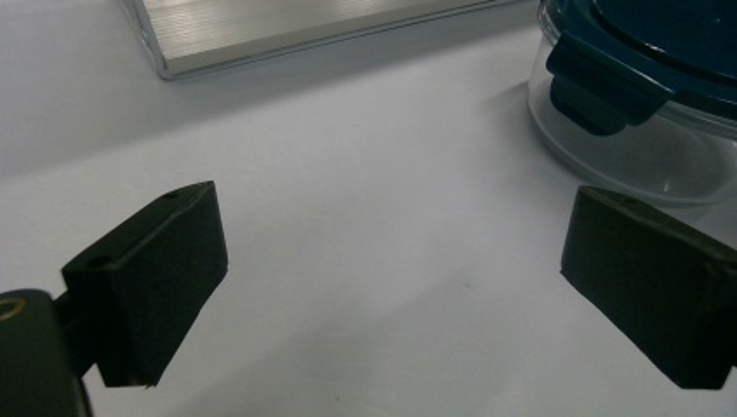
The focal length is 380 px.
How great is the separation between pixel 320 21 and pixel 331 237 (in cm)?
16.8

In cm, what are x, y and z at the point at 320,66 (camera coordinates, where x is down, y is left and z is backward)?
(-9.3, 3.2, -24.7)

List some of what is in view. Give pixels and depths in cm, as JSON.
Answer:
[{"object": "lidded container", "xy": [644, 96], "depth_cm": 15.2}]

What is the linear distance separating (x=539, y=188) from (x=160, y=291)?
7.08 inches

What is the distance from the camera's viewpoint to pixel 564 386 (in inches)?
5.22

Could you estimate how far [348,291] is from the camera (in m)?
0.15

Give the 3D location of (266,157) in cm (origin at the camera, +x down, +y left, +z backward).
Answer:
(-2.6, 5.2, -19.1)

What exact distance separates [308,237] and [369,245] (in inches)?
1.04

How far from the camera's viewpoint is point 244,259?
153 millimetres

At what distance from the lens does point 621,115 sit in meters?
0.16

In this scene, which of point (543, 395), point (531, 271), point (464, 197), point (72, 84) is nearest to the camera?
point (543, 395)

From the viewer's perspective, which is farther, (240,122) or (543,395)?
(240,122)

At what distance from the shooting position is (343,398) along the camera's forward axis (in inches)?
4.88

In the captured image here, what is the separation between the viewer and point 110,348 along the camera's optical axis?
0.06 meters

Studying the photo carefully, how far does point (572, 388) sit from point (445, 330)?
4.7cm

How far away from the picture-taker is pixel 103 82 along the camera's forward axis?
0.22m

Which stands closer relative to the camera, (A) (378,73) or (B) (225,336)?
(B) (225,336)

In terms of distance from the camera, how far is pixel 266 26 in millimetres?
245
